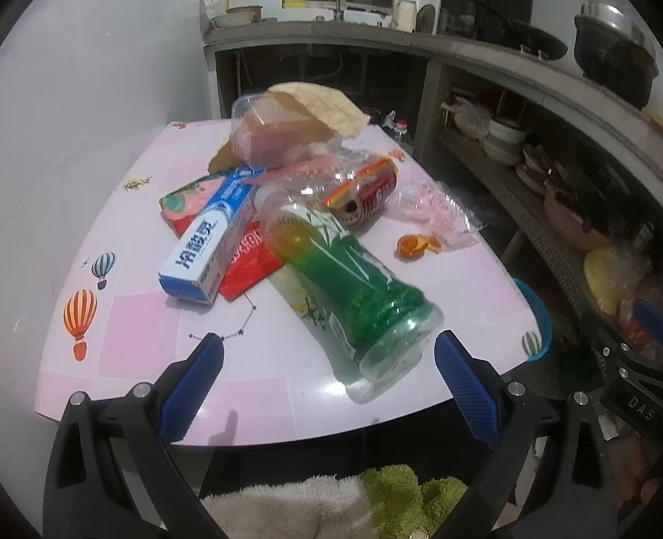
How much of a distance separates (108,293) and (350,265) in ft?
0.896

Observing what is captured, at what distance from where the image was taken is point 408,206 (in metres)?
0.333

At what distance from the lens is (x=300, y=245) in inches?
8.23

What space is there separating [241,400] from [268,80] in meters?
1.730

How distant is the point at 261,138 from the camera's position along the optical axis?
284 millimetres

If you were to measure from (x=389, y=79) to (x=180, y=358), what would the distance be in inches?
66.45

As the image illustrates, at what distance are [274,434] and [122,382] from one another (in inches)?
5.82

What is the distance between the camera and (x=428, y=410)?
7.47 inches

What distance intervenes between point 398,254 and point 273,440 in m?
0.225

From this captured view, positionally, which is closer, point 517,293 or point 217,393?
point 217,393

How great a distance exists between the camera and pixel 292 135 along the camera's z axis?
29.3cm

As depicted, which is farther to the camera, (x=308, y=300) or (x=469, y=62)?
(x=469, y=62)

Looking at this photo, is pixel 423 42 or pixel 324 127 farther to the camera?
pixel 423 42

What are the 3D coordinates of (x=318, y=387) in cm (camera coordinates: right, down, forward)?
(-1.0, 9.1, 19.1)

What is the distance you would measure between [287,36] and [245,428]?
4.294 ft

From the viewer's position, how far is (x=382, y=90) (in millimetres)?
1317

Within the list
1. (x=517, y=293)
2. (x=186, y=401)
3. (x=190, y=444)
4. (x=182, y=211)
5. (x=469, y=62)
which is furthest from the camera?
(x=469, y=62)

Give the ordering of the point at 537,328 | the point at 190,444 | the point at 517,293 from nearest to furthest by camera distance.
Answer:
the point at 190,444 → the point at 537,328 → the point at 517,293

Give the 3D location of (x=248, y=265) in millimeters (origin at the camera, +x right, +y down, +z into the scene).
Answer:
(-85, -4, 264)

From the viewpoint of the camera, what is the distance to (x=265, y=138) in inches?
11.23

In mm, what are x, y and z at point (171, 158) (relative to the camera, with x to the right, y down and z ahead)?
(-325, -224, 433)

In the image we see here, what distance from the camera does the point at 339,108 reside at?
0.299 m

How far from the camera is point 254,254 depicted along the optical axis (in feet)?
0.898
